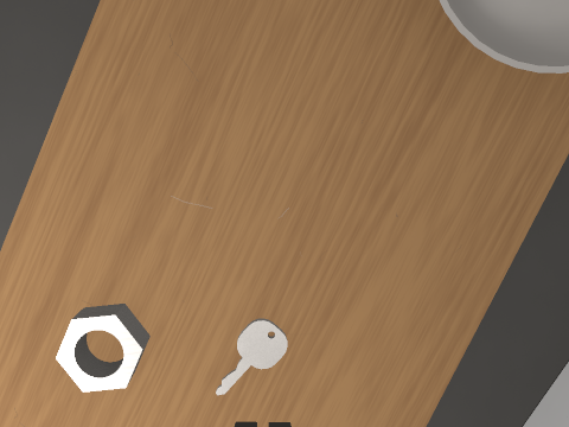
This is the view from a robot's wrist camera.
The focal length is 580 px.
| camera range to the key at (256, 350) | 30.9cm |
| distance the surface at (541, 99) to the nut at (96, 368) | 26.5cm |
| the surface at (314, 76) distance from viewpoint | 29.5cm |
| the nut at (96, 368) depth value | 30.0cm |
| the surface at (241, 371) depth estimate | 31.0cm |
